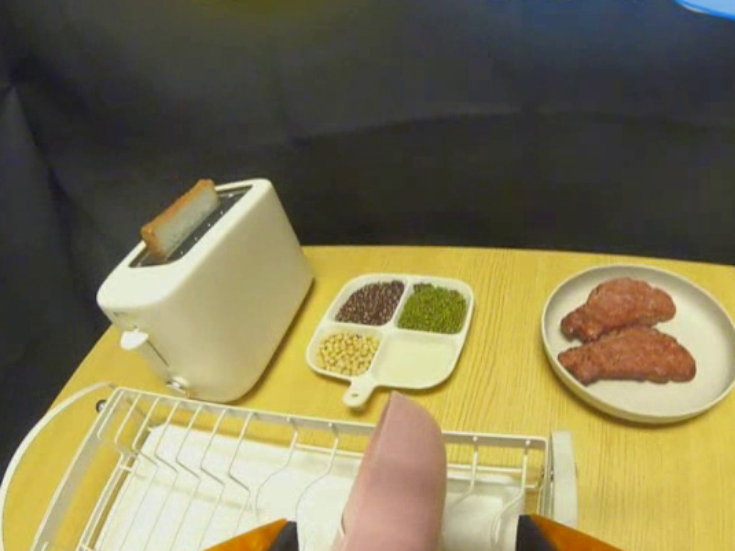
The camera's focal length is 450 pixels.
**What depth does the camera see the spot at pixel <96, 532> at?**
approximately 301 millimeters

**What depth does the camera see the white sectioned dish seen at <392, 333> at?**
approximately 436 millimeters

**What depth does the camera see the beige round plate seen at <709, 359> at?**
approximately 322 millimeters

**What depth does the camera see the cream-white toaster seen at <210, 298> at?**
approximately 378 millimeters

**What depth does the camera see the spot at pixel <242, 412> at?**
approximately 308 millimeters

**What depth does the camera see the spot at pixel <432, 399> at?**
approximately 374 millimeters

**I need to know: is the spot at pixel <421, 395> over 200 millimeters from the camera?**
yes

